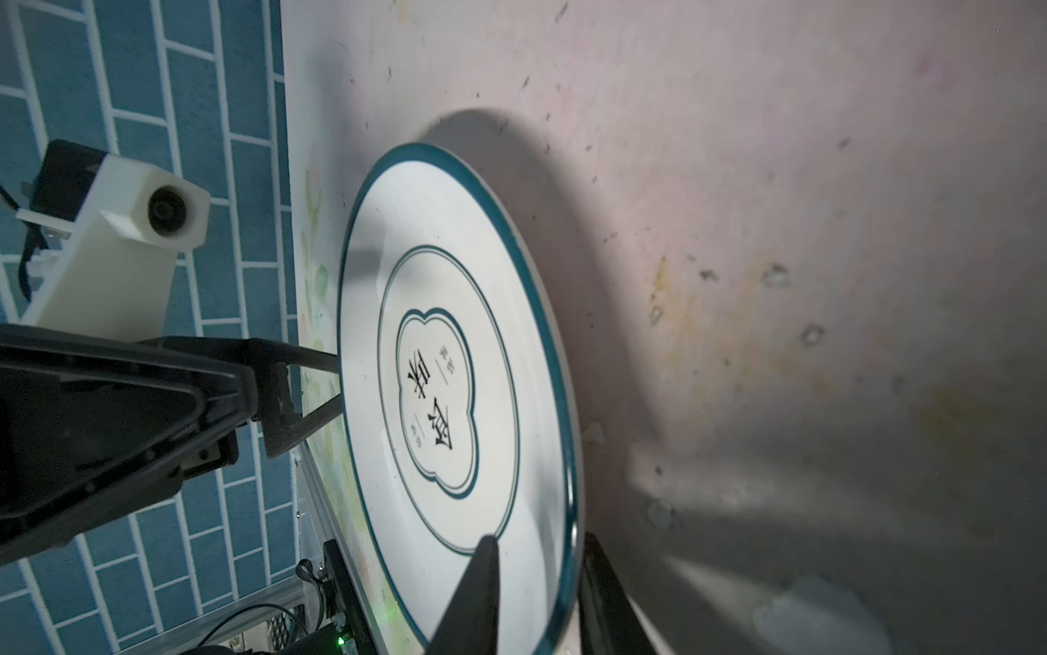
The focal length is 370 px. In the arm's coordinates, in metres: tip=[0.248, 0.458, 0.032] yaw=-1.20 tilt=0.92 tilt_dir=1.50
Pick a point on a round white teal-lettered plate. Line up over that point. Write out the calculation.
Round white teal-lettered plate: at (456, 380)
Spot straight below the gripper: (537, 541)
Gap right in the picture ≈ -0.051 m
Gap up in the picture ≈ 0.031 m
Picture right, in the arm's axes = (cos(yaw), sin(yaw)) = (cos(-1.20), sin(-1.20)) = (0.362, -0.932)
Picture up, in the arm's axes = (-sin(yaw), cos(yaw)) = (0.932, 0.362)
Move = gap right * picture right + gap up * picture up = -0.051 * (0.362, -0.932) + 0.031 * (0.932, 0.362) = (0.010, 0.059) m
Target = tip + move = (0.248, 0.458) + (0.010, 0.059) = (0.258, 0.517) m
Distance to move = sqrt(0.010^2 + 0.059^2) = 0.060 m
Lined up before the move (within 0.02 m)? 0.060 >= 0.02, so no
